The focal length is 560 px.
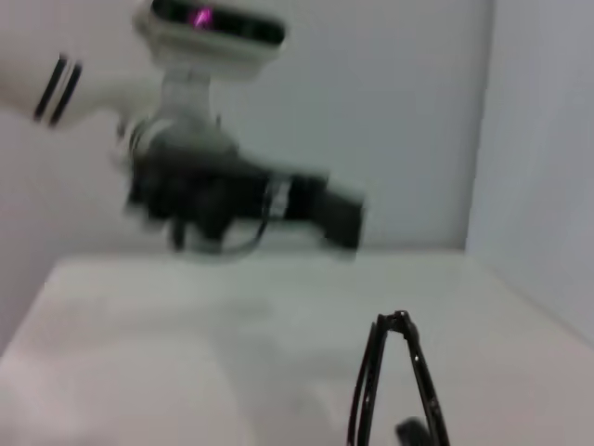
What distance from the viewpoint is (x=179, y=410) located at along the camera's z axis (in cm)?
43.8

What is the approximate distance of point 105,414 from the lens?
16.80 inches

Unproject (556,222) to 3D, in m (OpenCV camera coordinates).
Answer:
(0.264, -0.002, 0.592)

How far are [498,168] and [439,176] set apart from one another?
101 millimetres

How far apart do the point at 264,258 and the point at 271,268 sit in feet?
0.117

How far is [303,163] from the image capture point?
2.513ft

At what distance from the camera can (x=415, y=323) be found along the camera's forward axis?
0.585 metres

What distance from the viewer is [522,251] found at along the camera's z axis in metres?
0.655

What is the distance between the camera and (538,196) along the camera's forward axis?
2.035 feet

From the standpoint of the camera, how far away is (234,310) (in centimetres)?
59.1

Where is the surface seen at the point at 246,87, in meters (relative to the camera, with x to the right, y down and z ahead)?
(-0.071, -0.170, 0.702)

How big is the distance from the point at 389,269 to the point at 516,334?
187mm

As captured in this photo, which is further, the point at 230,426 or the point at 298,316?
the point at 298,316

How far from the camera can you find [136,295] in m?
0.615

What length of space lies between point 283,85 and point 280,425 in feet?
1.412

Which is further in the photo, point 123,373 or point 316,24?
point 316,24

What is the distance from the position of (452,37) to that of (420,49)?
44 mm

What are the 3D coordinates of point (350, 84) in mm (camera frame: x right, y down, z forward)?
(61, -183, 735)

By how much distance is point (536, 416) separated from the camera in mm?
459

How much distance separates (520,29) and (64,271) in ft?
1.996
